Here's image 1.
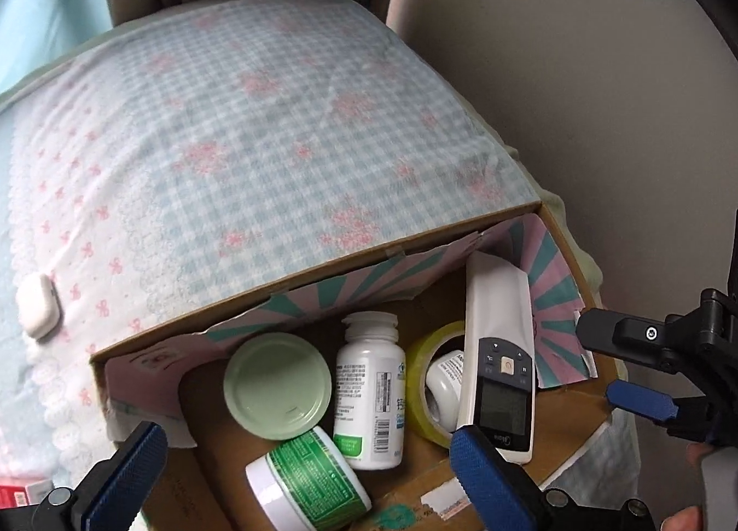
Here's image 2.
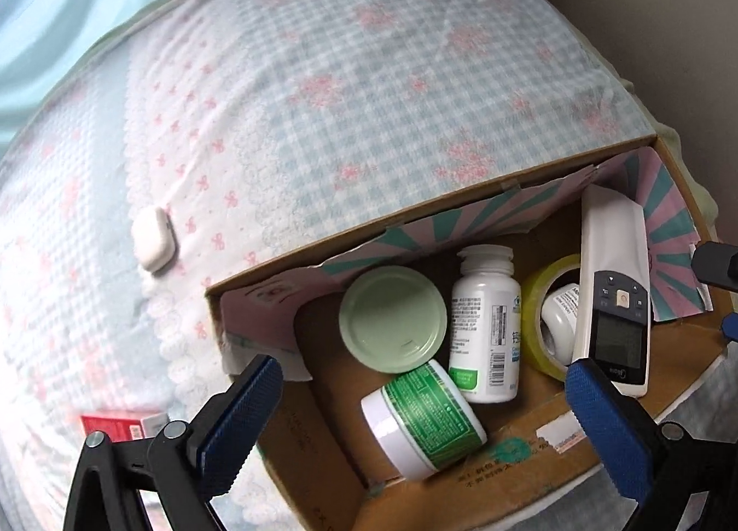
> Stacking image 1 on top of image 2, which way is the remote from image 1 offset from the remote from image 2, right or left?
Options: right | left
left
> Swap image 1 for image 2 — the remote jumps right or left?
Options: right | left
right
